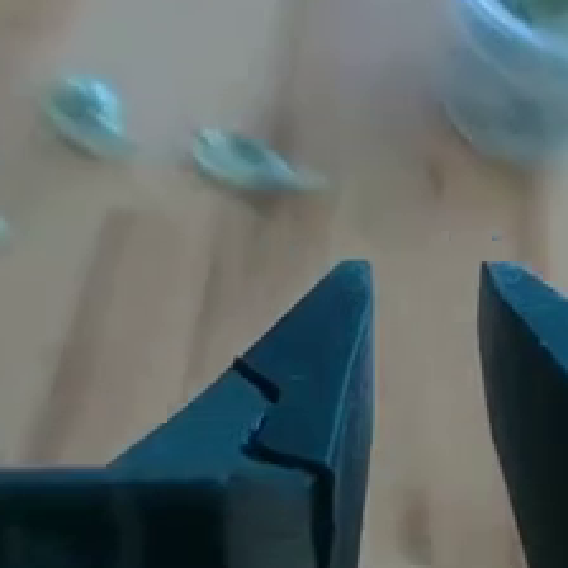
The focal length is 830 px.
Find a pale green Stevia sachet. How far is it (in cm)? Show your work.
Location: (237, 161)
Opposite edges: (193, 146), (318, 188)
Size in pixels = √((318 − 193)² + (188 − 146)²) = 132 px
True size ≈ 5.4 cm
Depth = focal length × true size ÷ size in pixels = 830 × 5.4 ÷ 132 = 34.0 cm
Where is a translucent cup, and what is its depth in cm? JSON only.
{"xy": [536, 90], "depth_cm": 31.4}
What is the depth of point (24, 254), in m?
0.295
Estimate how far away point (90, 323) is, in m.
0.284
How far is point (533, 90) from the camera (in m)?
0.315
